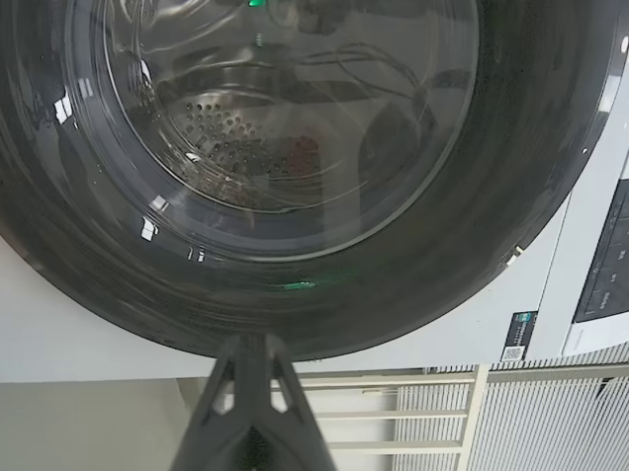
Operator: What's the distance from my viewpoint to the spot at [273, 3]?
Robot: Approximately 13.9 inches.
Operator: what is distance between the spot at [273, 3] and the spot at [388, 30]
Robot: Approximately 3.3 inches.
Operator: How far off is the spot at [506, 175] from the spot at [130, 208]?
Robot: Approximately 11.8 inches.
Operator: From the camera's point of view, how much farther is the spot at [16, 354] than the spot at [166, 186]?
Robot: Approximately 2.5 inches.
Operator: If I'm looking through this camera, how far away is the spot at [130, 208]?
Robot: Approximately 15.8 inches.
